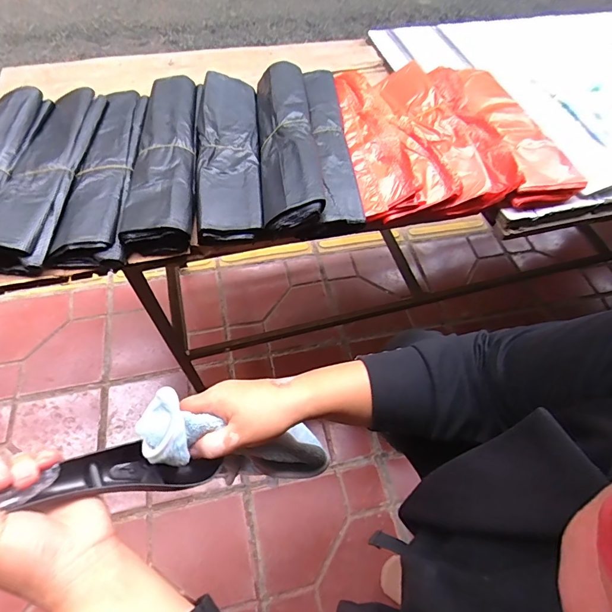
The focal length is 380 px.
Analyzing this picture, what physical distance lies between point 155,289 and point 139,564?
0.576 metres

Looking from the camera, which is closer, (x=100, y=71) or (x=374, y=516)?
(x=100, y=71)

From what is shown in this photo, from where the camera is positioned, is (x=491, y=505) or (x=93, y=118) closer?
(x=491, y=505)

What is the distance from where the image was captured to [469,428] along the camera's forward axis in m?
0.394

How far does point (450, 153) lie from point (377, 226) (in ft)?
0.565

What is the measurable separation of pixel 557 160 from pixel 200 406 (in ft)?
2.102

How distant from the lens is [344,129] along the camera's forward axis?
0.613m

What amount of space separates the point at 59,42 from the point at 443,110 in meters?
2.144

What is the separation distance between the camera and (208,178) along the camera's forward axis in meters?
0.523

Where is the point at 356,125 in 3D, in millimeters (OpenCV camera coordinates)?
(80, -289, 611)

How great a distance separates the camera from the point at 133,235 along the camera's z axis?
0.473m

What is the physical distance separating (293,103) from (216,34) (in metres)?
1.810

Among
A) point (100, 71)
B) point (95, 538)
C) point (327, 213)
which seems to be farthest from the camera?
point (100, 71)

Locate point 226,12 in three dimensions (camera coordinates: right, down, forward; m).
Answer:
(-0.436, -1.603, 2.087)

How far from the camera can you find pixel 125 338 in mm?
1029

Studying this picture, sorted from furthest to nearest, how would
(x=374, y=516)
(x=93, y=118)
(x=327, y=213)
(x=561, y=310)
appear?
(x=561, y=310) > (x=374, y=516) > (x=93, y=118) > (x=327, y=213)

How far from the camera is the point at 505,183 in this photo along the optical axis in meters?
0.558

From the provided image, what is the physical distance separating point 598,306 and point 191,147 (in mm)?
1364

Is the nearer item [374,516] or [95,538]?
[95,538]

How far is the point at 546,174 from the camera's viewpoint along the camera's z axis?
57.8cm

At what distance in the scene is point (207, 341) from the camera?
1.042 metres

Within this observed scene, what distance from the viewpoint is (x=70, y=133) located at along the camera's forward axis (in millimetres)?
563

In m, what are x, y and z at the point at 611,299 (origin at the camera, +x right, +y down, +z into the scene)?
(1.041, -0.021, 1.305)
